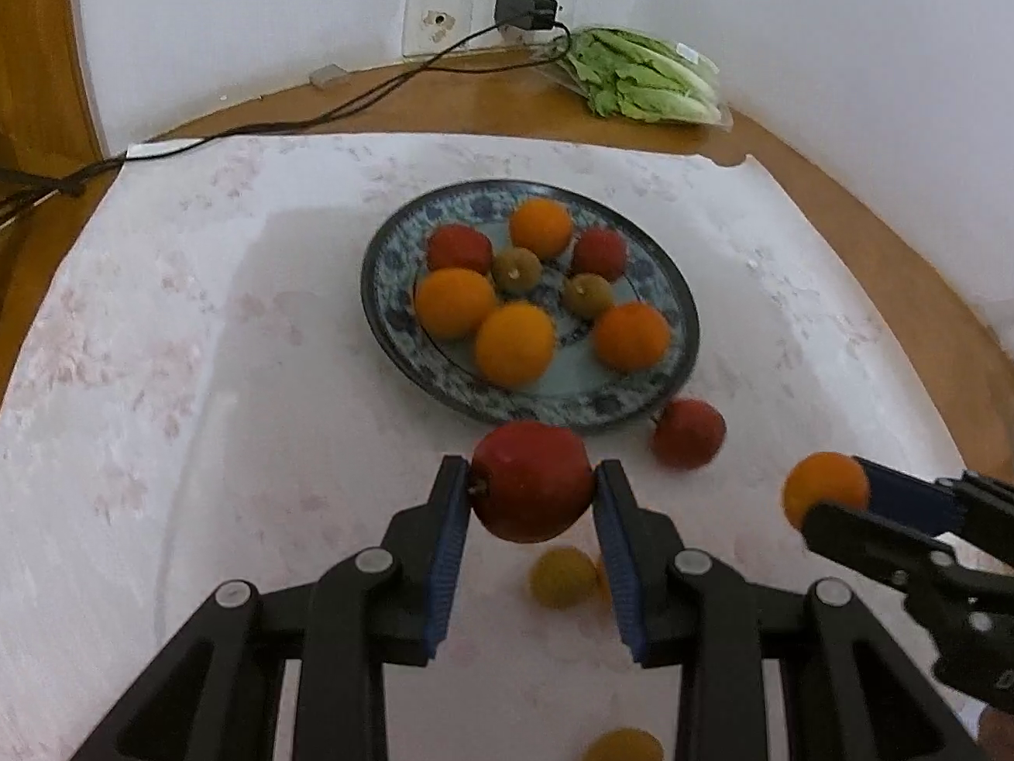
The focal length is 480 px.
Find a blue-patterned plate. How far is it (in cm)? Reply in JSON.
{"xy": [579, 394], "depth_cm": 21.7}
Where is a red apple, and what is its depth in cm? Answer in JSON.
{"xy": [531, 475], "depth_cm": 10.6}
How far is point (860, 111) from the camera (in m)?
0.46
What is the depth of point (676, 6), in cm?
56.9
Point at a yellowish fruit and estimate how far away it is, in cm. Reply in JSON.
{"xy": [561, 576], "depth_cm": 15.1}
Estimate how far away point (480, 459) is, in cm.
11.2
